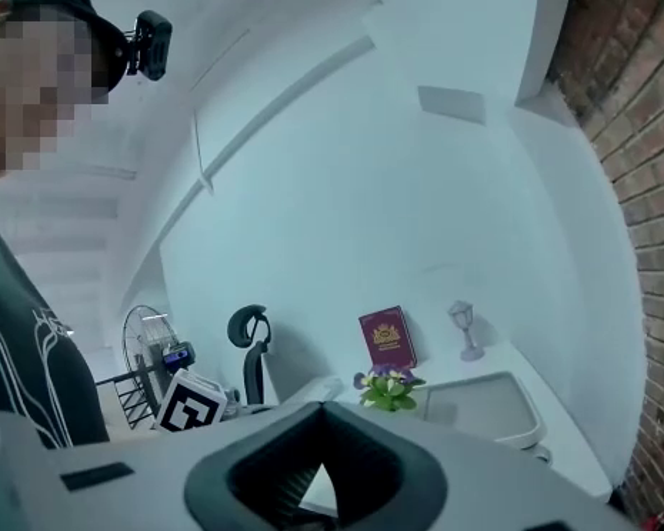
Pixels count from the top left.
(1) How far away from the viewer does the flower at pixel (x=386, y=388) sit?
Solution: It's roughly 31.4 cm from the lens.
